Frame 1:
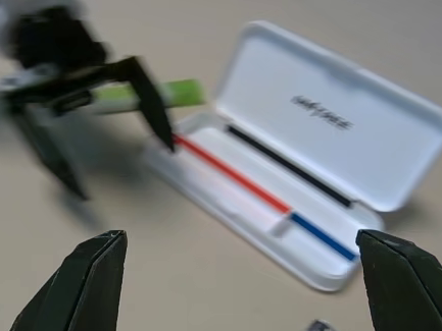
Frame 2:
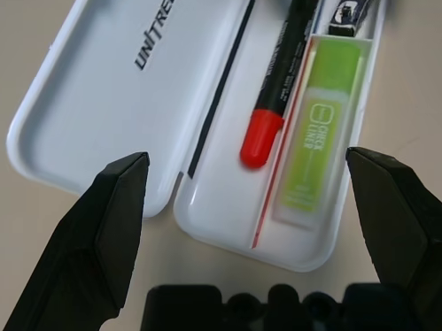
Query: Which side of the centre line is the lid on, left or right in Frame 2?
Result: left
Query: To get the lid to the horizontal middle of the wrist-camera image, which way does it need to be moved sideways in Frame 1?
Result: left
